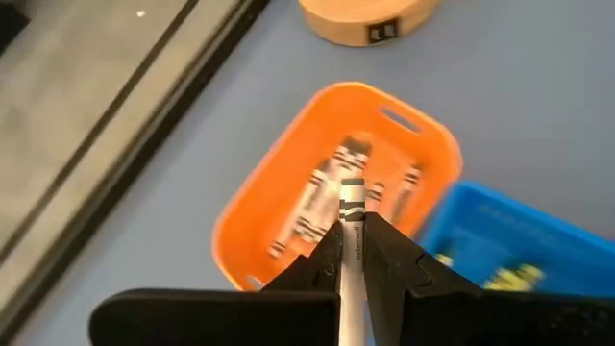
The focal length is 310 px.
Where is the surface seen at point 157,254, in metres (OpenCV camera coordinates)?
(-0.142, 0.072, 0.287)

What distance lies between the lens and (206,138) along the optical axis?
305 millimetres

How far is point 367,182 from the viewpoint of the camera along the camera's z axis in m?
0.245

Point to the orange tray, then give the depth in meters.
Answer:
(287, 192), 0.251 meters

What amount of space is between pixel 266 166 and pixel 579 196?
0.694 feet

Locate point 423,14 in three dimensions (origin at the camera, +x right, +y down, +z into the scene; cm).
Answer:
(9.6, -13.7, 26.3)

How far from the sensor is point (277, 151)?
0.212 m

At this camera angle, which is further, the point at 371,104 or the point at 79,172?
the point at 79,172

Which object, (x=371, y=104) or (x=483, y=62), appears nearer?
(x=371, y=104)

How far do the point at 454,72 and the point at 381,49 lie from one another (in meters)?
0.065

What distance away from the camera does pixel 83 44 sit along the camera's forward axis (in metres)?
1.778

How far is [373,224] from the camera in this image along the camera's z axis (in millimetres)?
94

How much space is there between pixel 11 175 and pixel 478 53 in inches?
89.49

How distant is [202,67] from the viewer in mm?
309

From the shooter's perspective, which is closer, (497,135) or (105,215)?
(497,135)

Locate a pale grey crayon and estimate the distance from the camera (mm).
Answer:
(351, 208), 104 mm

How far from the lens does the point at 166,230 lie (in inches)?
11.44

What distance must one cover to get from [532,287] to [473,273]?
1.38 inches

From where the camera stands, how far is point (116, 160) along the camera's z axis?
0.311 m
